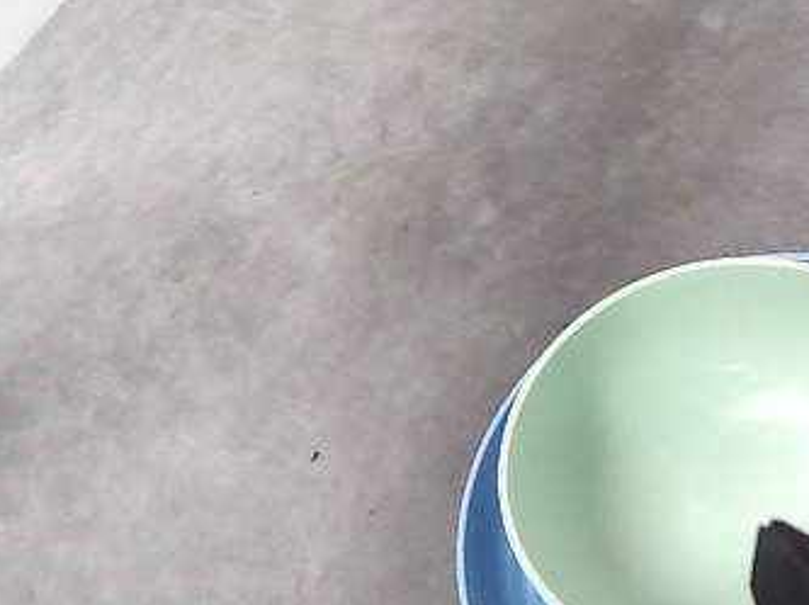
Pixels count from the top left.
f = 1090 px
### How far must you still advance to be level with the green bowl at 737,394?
Still 22.9 centimeters.

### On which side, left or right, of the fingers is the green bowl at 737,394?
I'm going with right.

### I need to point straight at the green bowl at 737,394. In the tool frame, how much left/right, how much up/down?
The gripper should go 13.0 centimeters right and 9.3 centimeters down.

